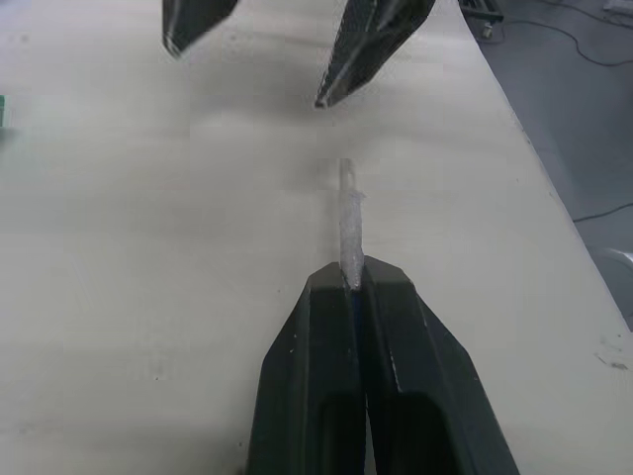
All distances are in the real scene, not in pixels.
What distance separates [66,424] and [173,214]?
6.0cm

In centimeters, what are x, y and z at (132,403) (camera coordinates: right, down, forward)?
(-4.0, 3.6, 8.4)

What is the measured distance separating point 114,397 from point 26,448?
1.7 cm

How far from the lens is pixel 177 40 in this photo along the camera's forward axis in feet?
0.36

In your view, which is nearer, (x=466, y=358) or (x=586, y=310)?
(x=466, y=358)

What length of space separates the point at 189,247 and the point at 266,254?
0.02 meters

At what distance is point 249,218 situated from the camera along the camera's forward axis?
0.394 ft

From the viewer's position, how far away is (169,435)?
80 mm

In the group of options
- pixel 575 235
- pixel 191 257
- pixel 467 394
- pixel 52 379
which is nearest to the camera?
pixel 467 394

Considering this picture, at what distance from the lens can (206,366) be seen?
0.09 metres

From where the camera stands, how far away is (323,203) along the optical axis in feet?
0.42

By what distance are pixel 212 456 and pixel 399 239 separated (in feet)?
0.25

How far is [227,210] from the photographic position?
0.399ft

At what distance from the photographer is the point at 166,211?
0.12m

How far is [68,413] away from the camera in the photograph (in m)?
0.08

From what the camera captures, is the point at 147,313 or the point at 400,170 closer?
the point at 147,313

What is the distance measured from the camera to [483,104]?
7.34 inches

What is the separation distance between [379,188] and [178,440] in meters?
0.10

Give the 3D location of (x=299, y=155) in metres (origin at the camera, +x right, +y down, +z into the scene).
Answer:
(-0.006, -0.029, 0.142)

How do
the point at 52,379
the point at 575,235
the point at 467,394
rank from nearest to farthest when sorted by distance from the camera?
the point at 467,394 < the point at 52,379 < the point at 575,235

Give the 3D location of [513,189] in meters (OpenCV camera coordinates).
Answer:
(0.075, -0.017, 0.147)

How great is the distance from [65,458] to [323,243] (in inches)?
3.06

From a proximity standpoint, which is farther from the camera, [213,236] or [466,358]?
[213,236]
